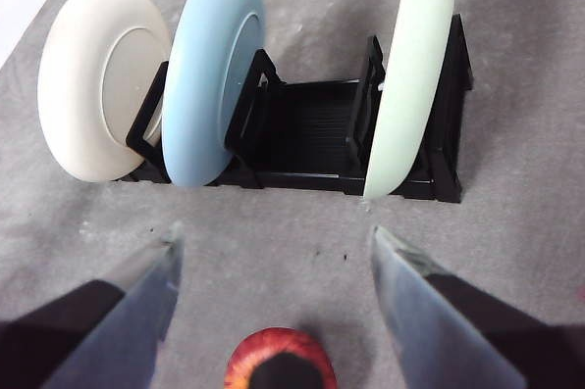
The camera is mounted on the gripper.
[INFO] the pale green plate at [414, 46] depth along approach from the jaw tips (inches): 4
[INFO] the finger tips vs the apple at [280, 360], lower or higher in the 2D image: higher
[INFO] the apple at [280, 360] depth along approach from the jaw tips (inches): 4
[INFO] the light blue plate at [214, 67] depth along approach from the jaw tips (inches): 8
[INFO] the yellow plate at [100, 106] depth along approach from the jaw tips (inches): 11
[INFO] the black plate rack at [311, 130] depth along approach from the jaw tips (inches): 12
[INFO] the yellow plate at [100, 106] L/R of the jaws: left
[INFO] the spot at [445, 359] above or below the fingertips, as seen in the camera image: below
